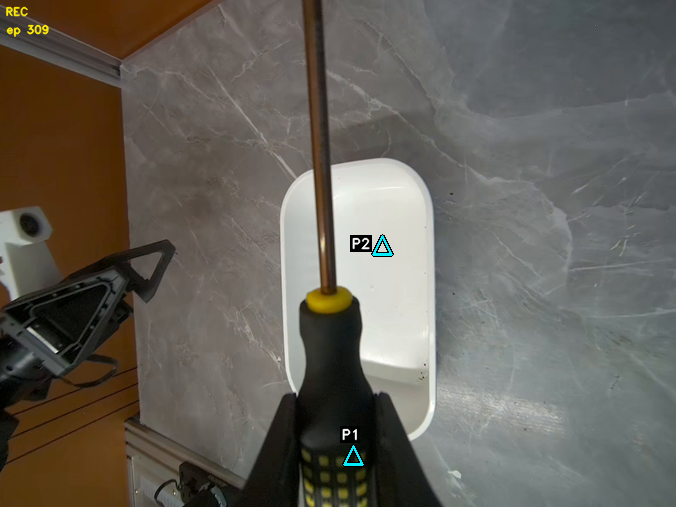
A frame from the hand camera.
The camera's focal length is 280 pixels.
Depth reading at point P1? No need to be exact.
roughly 8 cm
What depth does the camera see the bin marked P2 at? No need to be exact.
roughly 32 cm
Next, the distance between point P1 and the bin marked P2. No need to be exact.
roughly 25 cm
